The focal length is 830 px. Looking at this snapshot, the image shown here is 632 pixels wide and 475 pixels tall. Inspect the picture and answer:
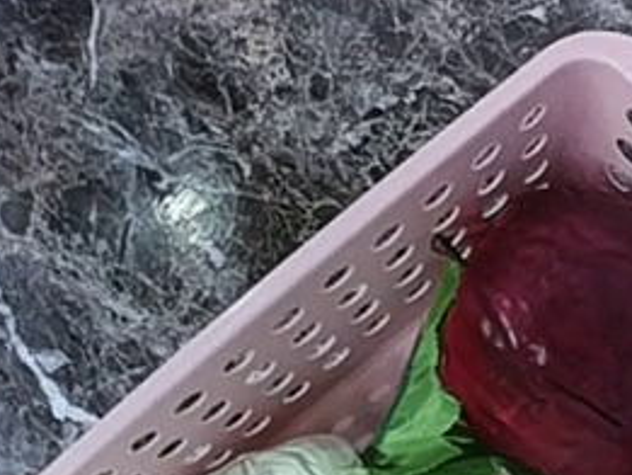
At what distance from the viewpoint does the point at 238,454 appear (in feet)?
0.76

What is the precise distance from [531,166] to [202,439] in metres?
0.11

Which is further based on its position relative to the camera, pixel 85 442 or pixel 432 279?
pixel 432 279

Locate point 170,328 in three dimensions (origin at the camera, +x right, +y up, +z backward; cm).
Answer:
(-4.8, -3.0, -27.0)

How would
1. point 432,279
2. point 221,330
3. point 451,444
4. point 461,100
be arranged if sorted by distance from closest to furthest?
point 221,330 → point 451,444 → point 432,279 → point 461,100

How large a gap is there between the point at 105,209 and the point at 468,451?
15.9 centimetres

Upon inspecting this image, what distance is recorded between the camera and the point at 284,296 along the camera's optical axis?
0.18 metres

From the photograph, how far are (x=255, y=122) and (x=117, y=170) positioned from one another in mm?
53

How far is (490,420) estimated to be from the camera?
0.616 ft

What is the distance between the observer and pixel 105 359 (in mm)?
273

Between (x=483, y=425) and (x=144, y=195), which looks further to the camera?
(x=144, y=195)

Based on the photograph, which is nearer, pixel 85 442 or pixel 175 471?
pixel 85 442

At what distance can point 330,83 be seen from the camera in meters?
0.28

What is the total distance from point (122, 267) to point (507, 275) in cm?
14.8

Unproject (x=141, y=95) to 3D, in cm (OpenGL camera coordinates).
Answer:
(-6.4, 5.3, -29.9)

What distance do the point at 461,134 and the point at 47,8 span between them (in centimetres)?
21.8

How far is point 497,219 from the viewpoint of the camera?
20.0cm

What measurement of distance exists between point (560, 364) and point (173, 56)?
192 mm

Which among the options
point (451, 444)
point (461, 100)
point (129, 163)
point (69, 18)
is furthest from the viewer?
point (69, 18)

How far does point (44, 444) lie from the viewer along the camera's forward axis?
26.9 cm

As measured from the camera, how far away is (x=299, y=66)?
0.29 meters

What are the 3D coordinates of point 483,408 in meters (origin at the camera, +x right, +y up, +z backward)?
(0.039, -0.039, -0.187)

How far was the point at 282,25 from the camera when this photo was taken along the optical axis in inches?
11.55
